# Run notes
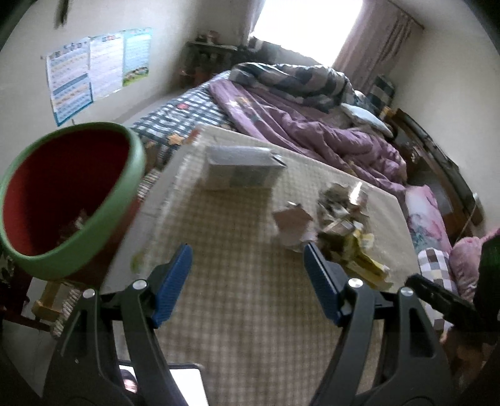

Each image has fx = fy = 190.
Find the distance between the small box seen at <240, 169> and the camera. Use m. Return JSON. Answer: {"estimate_m": 0.235}
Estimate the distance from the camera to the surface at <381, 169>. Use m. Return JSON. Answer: {"estimate_m": 1.011}
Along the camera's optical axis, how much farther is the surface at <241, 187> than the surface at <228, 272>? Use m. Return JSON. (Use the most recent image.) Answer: {"estimate_m": 0.076}
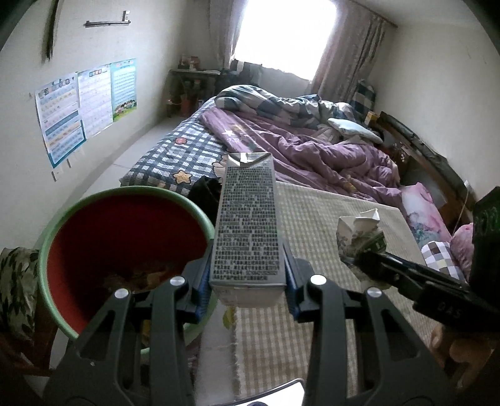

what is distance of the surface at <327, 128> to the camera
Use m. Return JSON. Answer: {"estimate_m": 1.460}
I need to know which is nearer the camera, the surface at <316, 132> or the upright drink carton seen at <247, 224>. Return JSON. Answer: {"estimate": "upright drink carton seen at <247, 224>"}
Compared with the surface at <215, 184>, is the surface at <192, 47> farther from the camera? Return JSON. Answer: {"estimate": true}
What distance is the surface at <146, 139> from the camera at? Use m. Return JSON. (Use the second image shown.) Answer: {"estimate_m": 1.857}
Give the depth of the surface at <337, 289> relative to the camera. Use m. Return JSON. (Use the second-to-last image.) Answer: {"estimate_m": 0.069}
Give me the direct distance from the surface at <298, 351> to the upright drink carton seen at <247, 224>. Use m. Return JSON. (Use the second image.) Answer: {"estimate_m": 0.195}
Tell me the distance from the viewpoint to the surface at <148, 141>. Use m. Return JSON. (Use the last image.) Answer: {"estimate_m": 1.845}
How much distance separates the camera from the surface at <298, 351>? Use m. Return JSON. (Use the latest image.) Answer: {"estimate_m": 0.171}
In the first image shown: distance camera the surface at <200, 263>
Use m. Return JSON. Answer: {"estimate_m": 0.188}
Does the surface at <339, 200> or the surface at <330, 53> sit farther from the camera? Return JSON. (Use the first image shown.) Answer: {"estimate": "surface at <330, 53>"}
